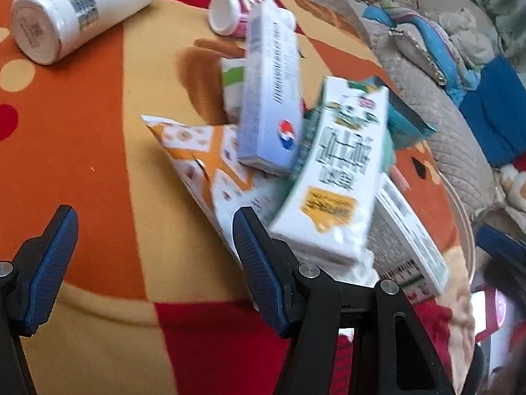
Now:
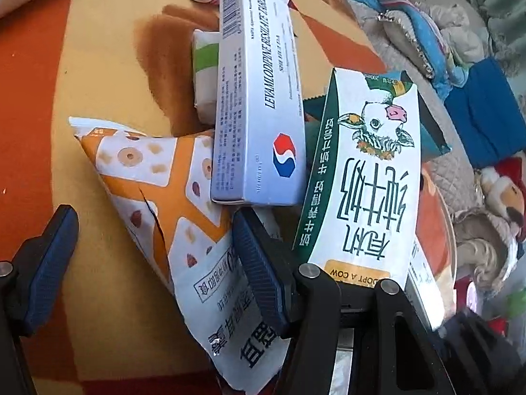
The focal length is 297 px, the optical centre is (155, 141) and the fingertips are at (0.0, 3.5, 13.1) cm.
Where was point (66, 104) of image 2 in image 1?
[131, 114]
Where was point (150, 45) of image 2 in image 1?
[187, 71]
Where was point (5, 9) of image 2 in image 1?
[79, 43]
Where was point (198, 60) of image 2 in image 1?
[226, 79]
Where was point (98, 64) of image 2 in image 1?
[151, 85]
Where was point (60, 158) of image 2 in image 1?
[130, 149]
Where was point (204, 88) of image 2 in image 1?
[231, 98]
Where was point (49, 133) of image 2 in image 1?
[121, 133]
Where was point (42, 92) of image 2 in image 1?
[113, 105]
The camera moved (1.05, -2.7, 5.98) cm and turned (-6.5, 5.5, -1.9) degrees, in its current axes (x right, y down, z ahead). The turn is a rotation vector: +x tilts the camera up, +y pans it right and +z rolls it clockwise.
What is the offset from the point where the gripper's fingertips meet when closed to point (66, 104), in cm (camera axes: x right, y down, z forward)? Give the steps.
In image 1: (131, 114)
Lens distortion: too large to triangulate
Depth ≈ 15.1 cm
Right of the camera ≈ -4.7 cm
Down from the camera ≈ -1.9 cm
Offset = (right, down, depth) − fingertips = (-4.7, -1.9, 15.1) − (0.0, 3.5, 13.1) = (-4.7, -5.4, 2.0) cm
Would closing now pinch that exact spot? no
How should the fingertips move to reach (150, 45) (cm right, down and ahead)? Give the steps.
In image 1: (187, 71)
Lens distortion: too large to triangulate
Depth ≈ 19.4 cm
Right of the camera = (x − centre x) × depth ÷ focal length = (150 − 155) × 19.4 ÷ 297 = -0.3 cm
Down from the camera = (y − centre y) × depth ÷ focal length = (45 − 141) × 19.4 ÷ 297 = -6.3 cm
Offset = (right, down, depth) − fingertips = (-0.3, -6.3, 19.4) − (0.0, 3.5, 13.1) = (-0.3, -9.8, 6.3) cm
Would closing now pinch that exact spot? no
